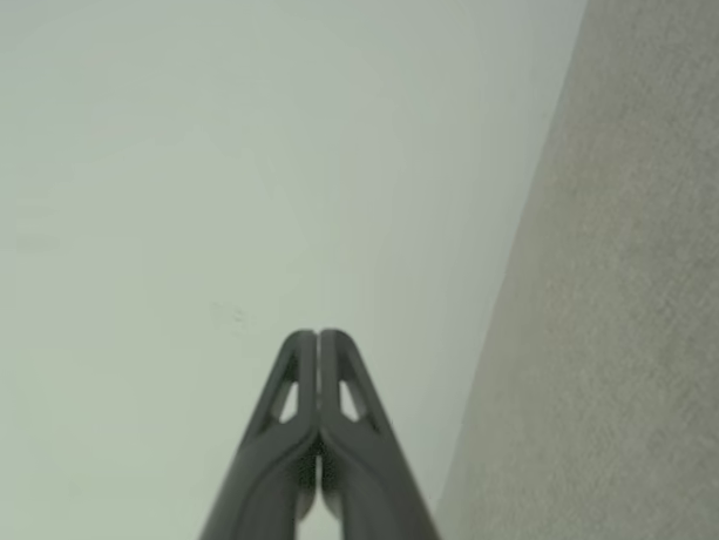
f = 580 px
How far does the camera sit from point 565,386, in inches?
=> 11.8 in
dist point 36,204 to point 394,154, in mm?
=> 389 mm
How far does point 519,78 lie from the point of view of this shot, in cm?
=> 57.4 cm
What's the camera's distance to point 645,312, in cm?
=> 23.5 cm
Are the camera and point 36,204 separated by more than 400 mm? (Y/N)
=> Y
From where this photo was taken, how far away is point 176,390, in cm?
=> 73.6 cm
